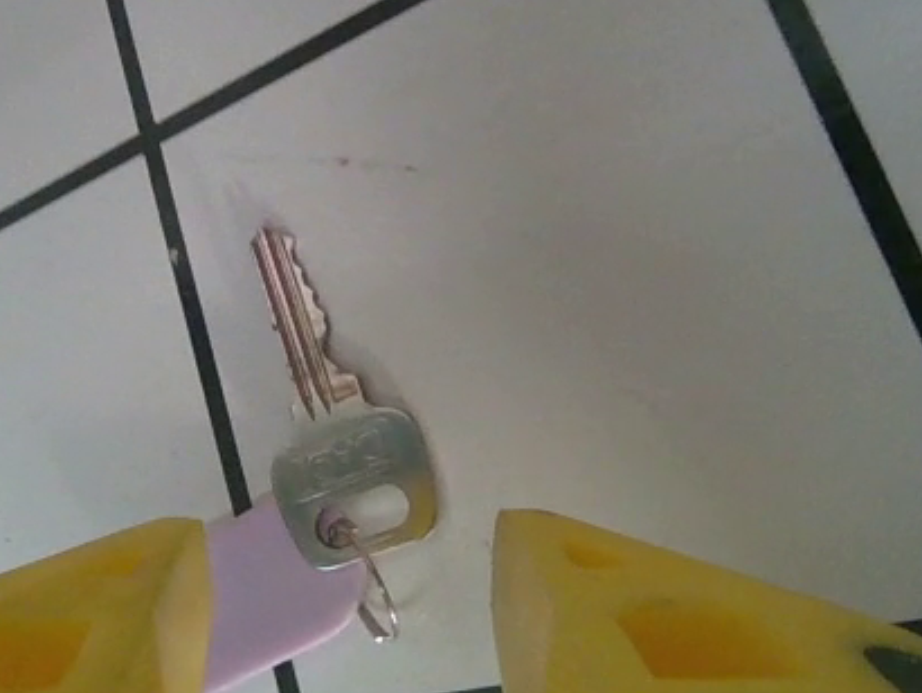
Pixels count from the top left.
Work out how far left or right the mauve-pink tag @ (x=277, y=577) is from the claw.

0.010 m left

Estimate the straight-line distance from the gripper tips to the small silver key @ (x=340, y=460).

around 0.038 m

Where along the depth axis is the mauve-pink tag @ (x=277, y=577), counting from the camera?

around 0.133 m

